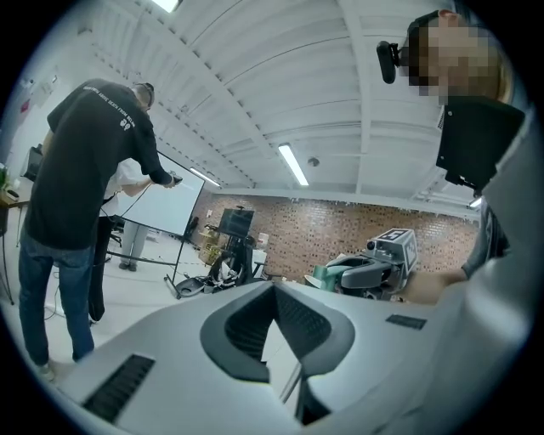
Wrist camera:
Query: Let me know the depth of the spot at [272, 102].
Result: 79.5 inches
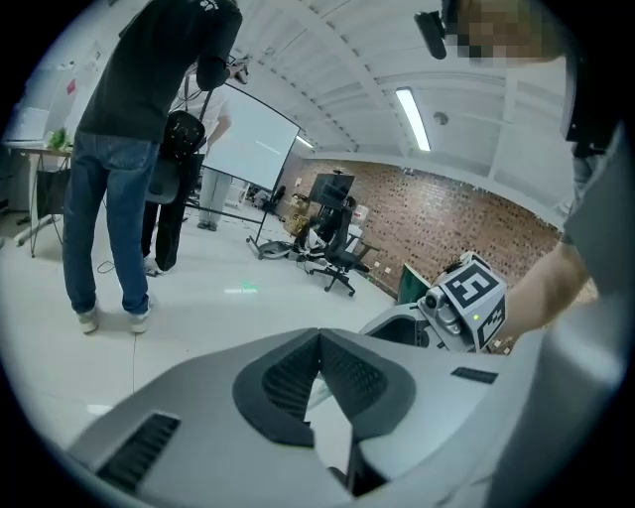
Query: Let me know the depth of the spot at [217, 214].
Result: 96.2 inches
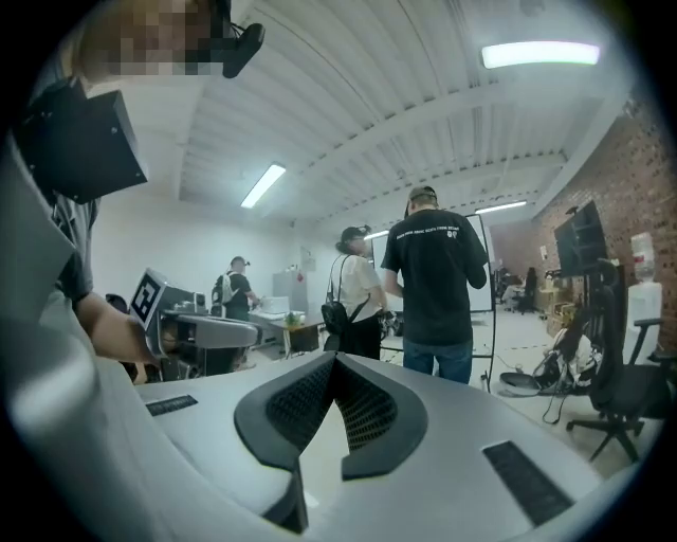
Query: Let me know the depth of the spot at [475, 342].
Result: 106.1 inches
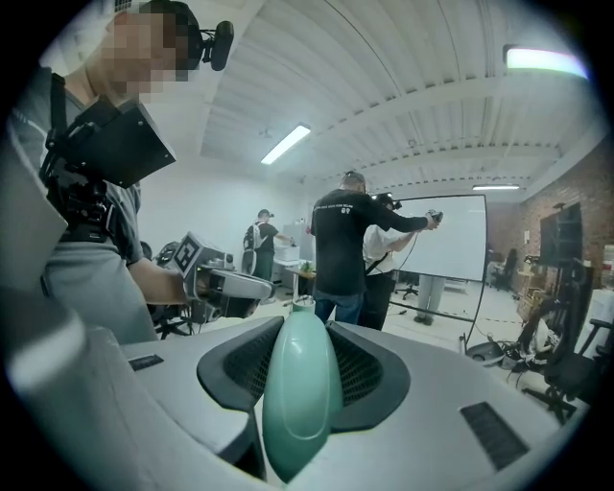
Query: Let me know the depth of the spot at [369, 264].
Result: 60.9 inches
